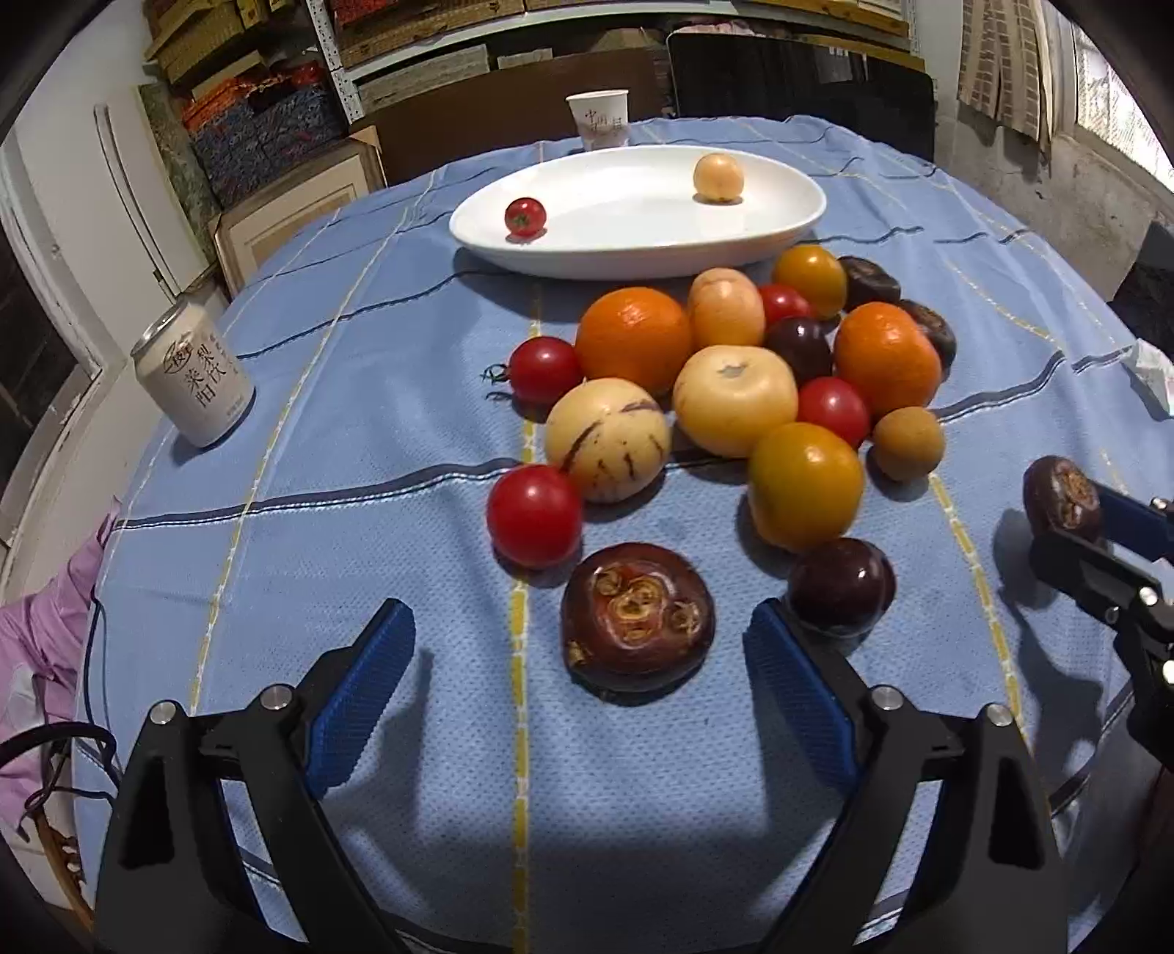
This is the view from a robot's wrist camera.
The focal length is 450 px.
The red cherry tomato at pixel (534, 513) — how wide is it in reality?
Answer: 28 millimetres
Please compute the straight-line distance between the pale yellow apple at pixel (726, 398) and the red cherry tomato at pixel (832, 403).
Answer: 39 millimetres
